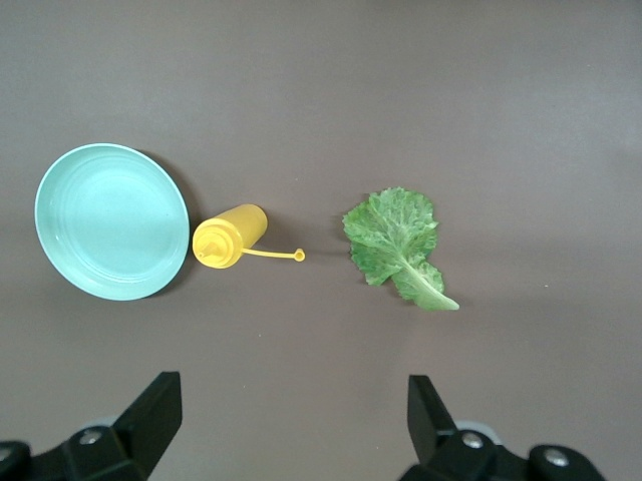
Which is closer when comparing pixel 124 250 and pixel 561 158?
pixel 561 158

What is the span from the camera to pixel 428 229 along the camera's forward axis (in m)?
0.473

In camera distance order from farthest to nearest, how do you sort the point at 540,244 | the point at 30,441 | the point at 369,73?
the point at 30,441
the point at 540,244
the point at 369,73

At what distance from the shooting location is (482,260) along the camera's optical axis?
49.2cm

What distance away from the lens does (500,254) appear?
48.9cm

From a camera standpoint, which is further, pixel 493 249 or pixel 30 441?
pixel 30 441

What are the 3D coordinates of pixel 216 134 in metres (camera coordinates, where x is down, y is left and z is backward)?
(-0.132, 0.132, -0.477)

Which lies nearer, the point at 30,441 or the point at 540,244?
the point at 540,244

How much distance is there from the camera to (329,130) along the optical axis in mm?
469

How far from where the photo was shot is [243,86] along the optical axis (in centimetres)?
46.3

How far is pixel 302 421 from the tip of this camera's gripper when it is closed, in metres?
0.439

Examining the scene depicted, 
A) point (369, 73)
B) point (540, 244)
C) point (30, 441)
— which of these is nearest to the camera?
point (369, 73)

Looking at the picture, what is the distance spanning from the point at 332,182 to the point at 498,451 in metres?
0.404

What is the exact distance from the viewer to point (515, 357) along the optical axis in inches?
20.35

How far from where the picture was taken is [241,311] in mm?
525

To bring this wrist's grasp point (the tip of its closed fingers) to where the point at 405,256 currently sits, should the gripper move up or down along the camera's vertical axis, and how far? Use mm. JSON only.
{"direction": "up", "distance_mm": 43}

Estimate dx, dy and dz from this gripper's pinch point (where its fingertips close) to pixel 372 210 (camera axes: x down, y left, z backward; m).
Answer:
(-0.098, -0.071, -0.310)

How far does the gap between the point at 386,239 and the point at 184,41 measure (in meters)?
0.338

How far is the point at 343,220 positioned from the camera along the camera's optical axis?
1.562 ft

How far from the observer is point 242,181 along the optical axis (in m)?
0.488

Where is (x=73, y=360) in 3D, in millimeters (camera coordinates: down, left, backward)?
(171, 360, -555)

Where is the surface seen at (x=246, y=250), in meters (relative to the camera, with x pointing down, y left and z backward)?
(0.008, 0.073, -0.369)

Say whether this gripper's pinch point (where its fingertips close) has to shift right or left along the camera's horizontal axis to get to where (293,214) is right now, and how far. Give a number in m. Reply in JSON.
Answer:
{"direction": "left", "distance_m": 0.027}

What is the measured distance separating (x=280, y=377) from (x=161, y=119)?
1.229 feet

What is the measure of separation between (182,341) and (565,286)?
0.515 m

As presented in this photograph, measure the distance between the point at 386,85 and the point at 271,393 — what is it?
0.436 metres

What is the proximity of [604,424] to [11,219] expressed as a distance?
2.801 feet
